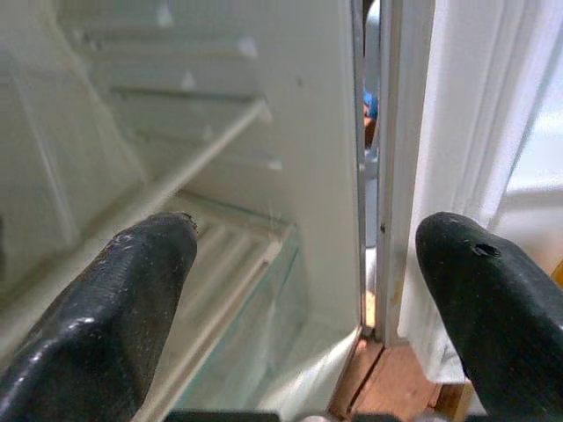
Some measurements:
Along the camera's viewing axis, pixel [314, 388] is 539 mm out.
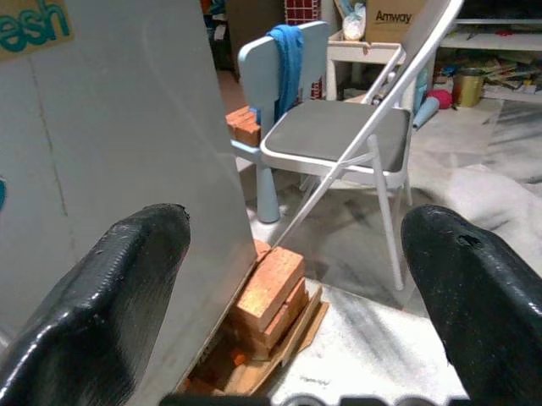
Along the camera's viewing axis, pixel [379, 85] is 1074 mm out.
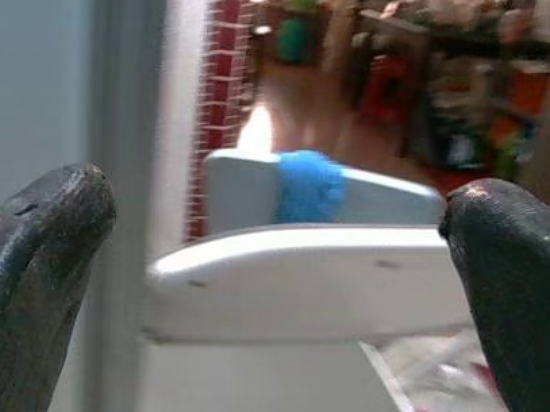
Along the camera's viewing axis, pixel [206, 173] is 876 mm out.
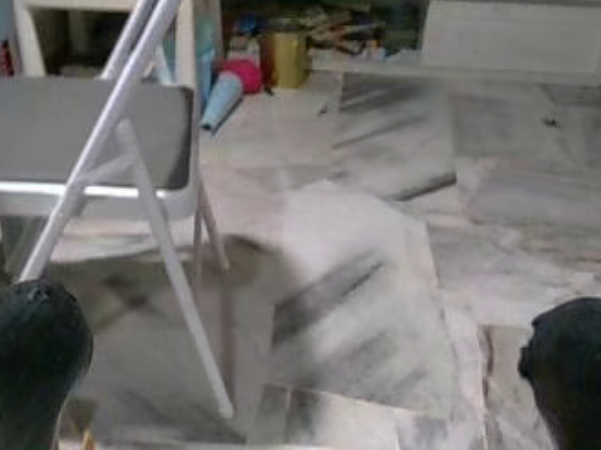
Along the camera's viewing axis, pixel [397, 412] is 1162 mm out.
